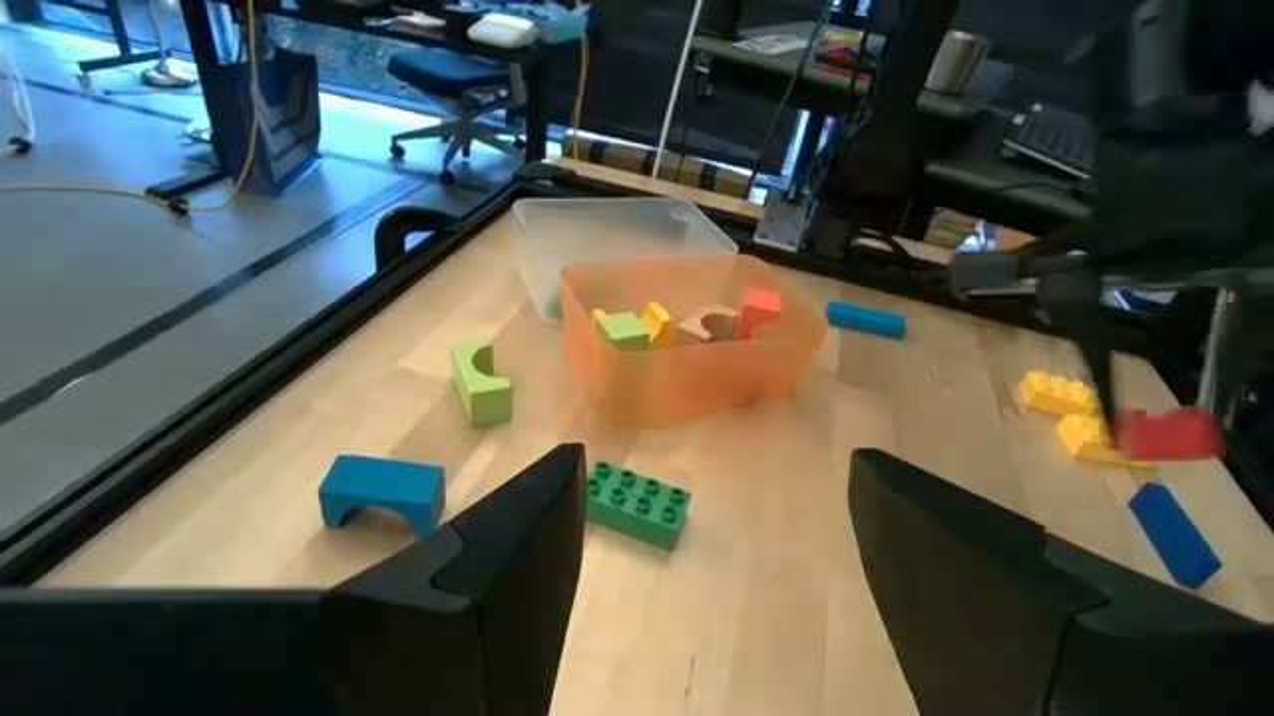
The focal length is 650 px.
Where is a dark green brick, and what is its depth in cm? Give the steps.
Pixel: (639, 506)
Edges: (624, 532), (644, 476)
Span in pixels = √((644 − 624)² + (532 − 476)²) = 59 px
Actual span ≈ 3.6 cm
Distance from the camera = focal length × actual span / span in pixels = 650 × 3.6 / 59 = 39.7 cm
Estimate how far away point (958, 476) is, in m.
0.475
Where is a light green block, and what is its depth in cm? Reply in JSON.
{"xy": [484, 388], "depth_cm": 43.5}
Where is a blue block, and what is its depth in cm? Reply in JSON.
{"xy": [1187, 555], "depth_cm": 42.1}
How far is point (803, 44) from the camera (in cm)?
111.3
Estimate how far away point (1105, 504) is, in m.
0.474
